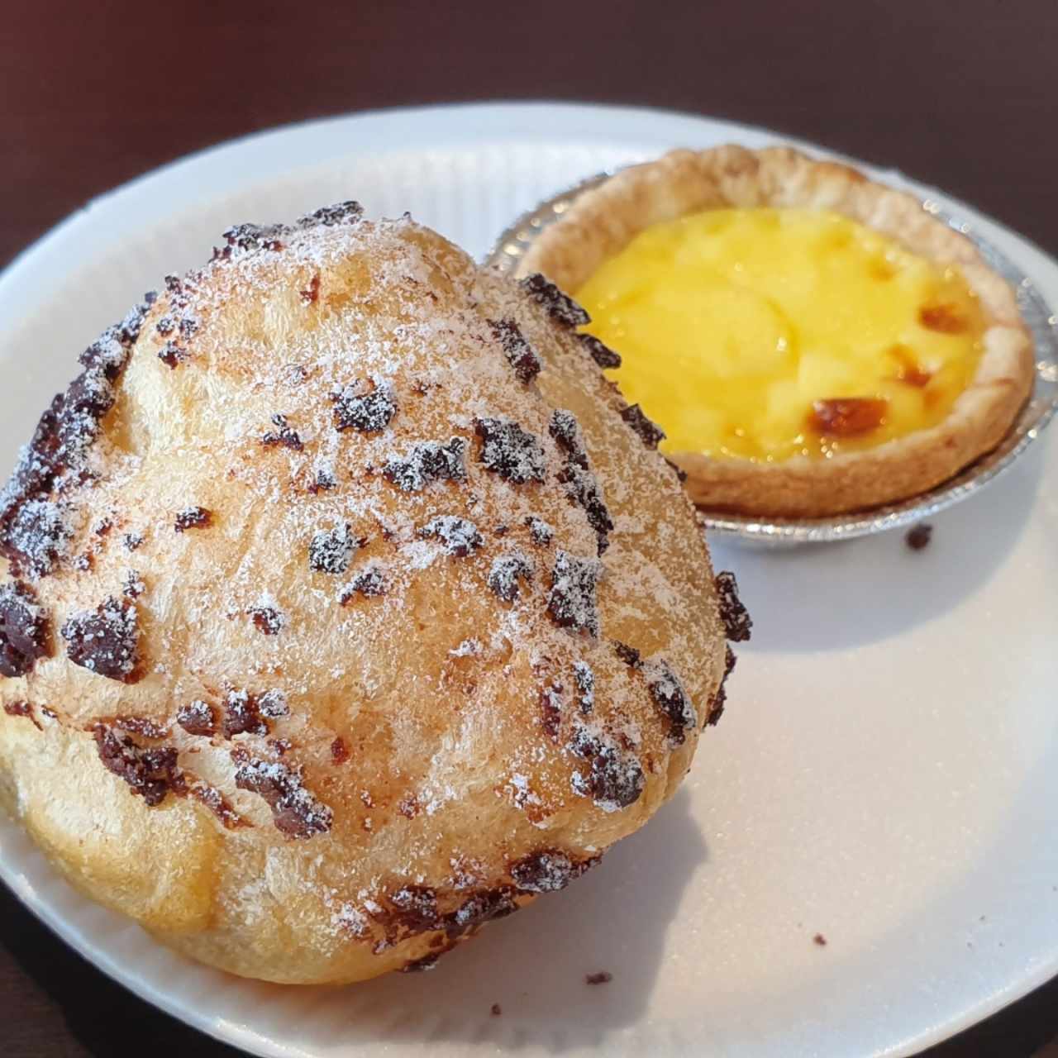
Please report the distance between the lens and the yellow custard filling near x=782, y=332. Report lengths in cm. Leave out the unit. 23.3
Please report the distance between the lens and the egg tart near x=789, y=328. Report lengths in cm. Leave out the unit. 23.4
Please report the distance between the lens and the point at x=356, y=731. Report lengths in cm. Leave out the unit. 15.9
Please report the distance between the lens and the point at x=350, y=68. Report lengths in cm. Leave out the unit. 31.9
